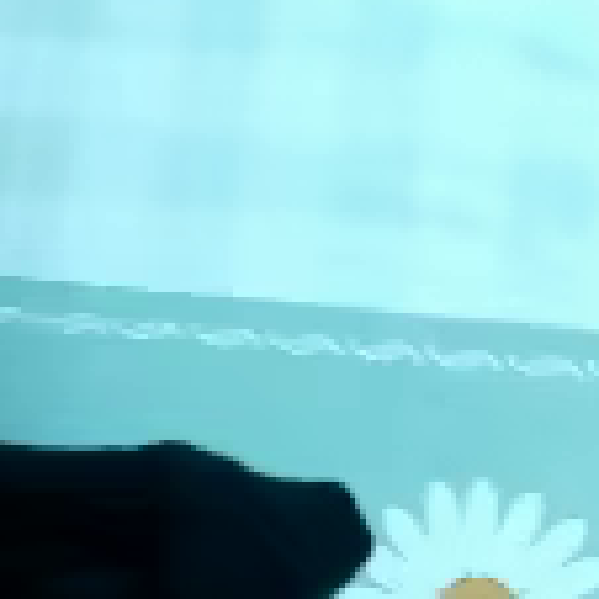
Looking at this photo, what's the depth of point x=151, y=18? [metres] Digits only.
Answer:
0.62
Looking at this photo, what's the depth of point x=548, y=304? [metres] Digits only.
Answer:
0.59
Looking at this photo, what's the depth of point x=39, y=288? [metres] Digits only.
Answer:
0.58
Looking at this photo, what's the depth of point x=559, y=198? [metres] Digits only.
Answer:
0.61
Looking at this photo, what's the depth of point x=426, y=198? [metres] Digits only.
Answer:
0.60
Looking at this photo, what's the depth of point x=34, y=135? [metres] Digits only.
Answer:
0.60
